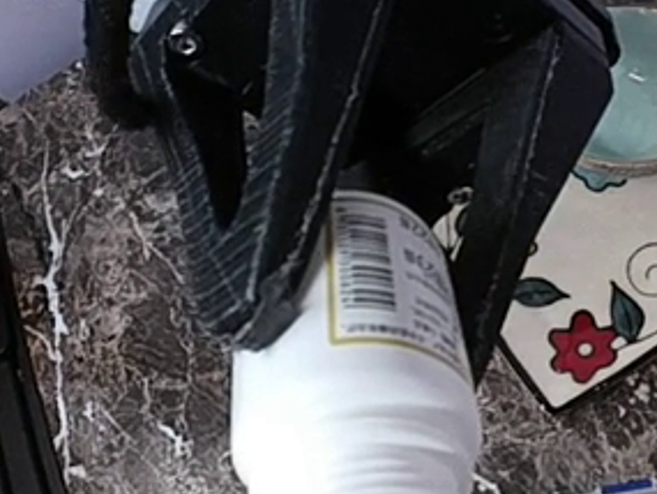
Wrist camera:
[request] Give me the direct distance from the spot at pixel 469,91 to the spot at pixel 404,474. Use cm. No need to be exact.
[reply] 9 cm
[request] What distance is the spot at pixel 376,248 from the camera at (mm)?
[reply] 110 mm
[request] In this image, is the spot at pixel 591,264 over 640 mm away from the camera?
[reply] No
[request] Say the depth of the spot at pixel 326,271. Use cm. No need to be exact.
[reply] 11 cm
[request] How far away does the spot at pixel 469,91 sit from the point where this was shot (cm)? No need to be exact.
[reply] 16 cm
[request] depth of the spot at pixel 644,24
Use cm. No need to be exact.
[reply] 44 cm
